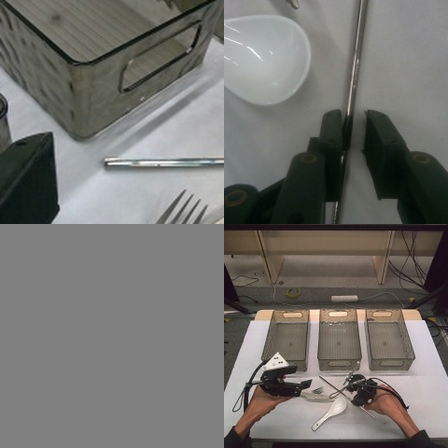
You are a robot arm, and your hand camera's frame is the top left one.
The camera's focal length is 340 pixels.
Of the grey bins near (82, 17) and the point at (180, 115), is the latter farther from the camera? Return a boolean.
False
Of the point at (99, 17) and the point at (2, 66), is the latter farther from the camera? Return a boolean.
False
What's the depth of the point at (135, 143) in this frame? Use metres. Just the number.
0.251
What's the distance to the point at (184, 113) from the camera position? Use metres. Just the number.
0.273
Give the depth of the point at (215, 146) relative to the camera. Use metres. Just the number.
0.254
The point at (25, 61) is how far from the camera? Use metres. Just the number.
0.243
